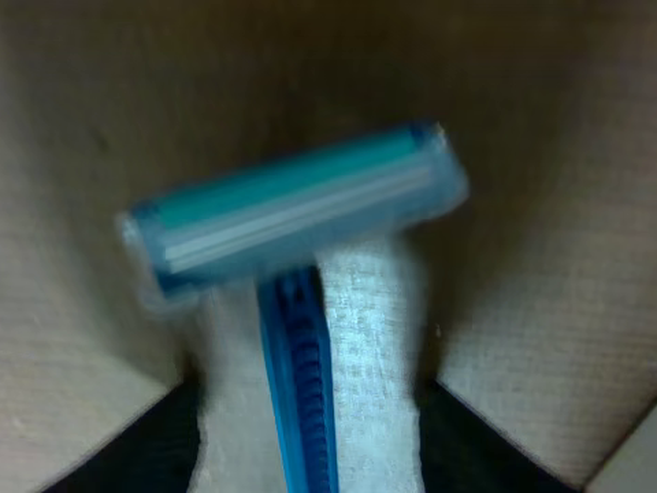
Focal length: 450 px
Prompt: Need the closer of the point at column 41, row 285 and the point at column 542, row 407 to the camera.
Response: point at column 41, row 285

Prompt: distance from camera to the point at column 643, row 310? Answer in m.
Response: 0.083

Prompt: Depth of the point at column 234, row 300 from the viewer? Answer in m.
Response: 0.077

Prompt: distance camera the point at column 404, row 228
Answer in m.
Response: 0.071

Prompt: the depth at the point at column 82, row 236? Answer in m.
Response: 0.069

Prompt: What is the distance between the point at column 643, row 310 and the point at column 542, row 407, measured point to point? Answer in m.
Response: 0.029

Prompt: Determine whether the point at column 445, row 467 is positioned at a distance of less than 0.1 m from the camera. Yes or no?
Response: yes

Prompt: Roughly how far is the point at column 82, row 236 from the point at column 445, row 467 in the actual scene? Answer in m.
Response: 0.065

